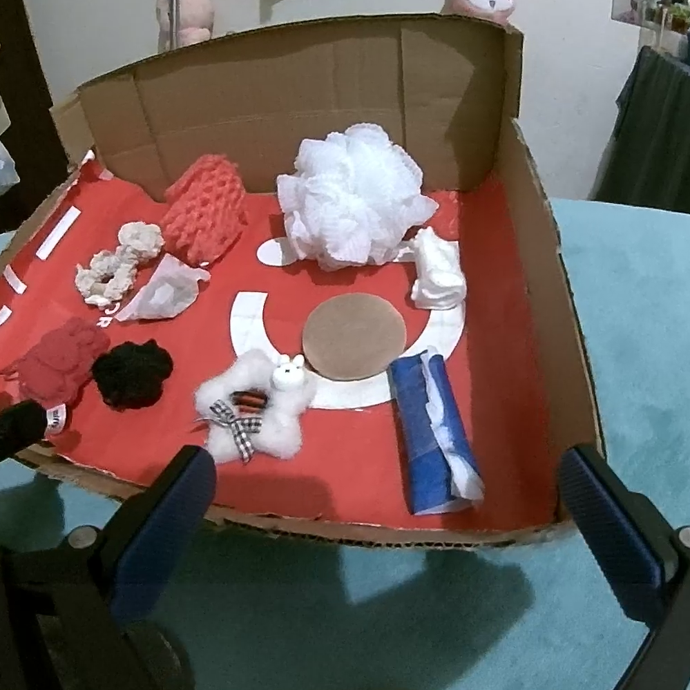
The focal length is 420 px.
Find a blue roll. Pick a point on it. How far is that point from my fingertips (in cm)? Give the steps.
Where the fingertips would meet: pixel (389, 444), depth ≈ 12.9 cm
Blue roll: pixel (433, 433), depth ≈ 17.2 cm
Forward = object depth - fingertip depth = 17.2 - 12.9 = 4.3 cm
Right of the fingertips ≈ 1.8 cm
Down from the fingertips ≈ 0.7 cm
Distance = √(forward² + right² + down²) = √(4.3² + 1.8² + 0.7²) = 4.7 cm
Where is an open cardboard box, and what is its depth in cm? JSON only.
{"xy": [558, 291], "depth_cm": 15.3}
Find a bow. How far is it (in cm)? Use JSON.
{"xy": [253, 409], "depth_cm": 18.8}
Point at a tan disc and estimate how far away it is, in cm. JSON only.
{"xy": [354, 336], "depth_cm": 21.9}
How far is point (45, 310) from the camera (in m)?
0.237
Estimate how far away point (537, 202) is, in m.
0.183
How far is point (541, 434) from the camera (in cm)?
16.2
